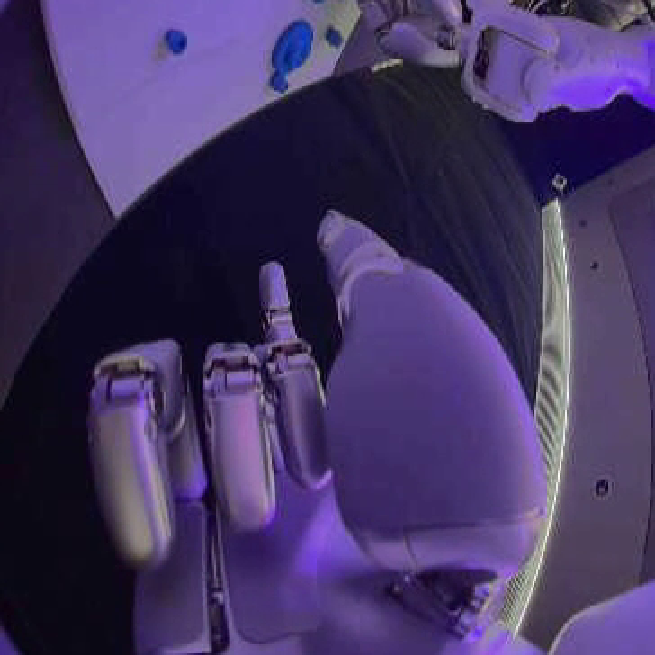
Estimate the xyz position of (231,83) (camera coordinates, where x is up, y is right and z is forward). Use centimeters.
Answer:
(21.0, -10.7, 19.8)

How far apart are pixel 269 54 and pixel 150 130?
0.150m

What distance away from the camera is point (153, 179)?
205 millimetres

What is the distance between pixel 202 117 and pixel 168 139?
0.044m

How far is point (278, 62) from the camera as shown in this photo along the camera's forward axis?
21.3 cm

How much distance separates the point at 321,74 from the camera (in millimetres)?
322

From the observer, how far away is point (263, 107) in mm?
279

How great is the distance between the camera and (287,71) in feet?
0.761

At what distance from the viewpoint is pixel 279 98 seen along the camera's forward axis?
11.44 inches

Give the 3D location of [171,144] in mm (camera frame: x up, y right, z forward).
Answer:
(151, -165, 194)

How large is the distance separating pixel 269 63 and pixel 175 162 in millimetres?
144

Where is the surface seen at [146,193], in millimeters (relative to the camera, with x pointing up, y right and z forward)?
(117, -202, 209)

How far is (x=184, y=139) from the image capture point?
0.672 feet

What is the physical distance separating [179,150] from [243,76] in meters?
0.097

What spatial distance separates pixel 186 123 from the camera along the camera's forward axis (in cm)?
19.0

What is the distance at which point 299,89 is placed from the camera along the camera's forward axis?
1.029 feet
